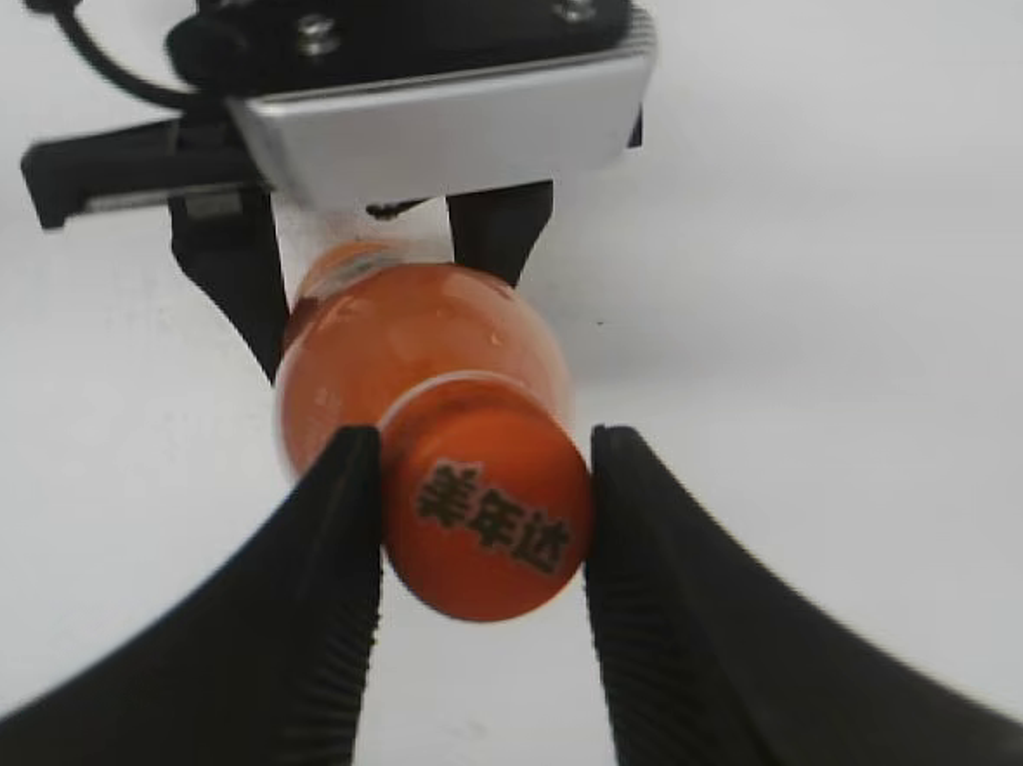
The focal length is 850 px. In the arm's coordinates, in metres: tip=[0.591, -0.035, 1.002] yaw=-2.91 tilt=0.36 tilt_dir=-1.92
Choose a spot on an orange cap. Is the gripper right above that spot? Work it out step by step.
Orange cap: at (489, 519)
Where the gripper would land: (488, 496)
Gap right in the picture: about -0.002 m
Gap up in the picture: about 0.003 m
Picture right, in the arm's axes = (cos(yaw), sin(yaw)) = (cos(-2.91), sin(-2.91)) = (-0.973, -0.230)
Picture up, in the arm's axes = (-sin(yaw), cos(yaw)) = (0.230, -0.973)
Move = gap right * picture right + gap up * picture up = -0.002 * (-0.973, -0.230) + 0.003 * (0.230, -0.973) = (0.003, -0.002) m
New position = tip + move = (0.591, -0.035) + (0.003, -0.002) = (0.594, -0.037) m
Length of the move = sqrt(0.003^2 + (-0.002)^2) = 0.004 m
Lined up (within 0.02 m)? 0.004 < 0.02, so yes
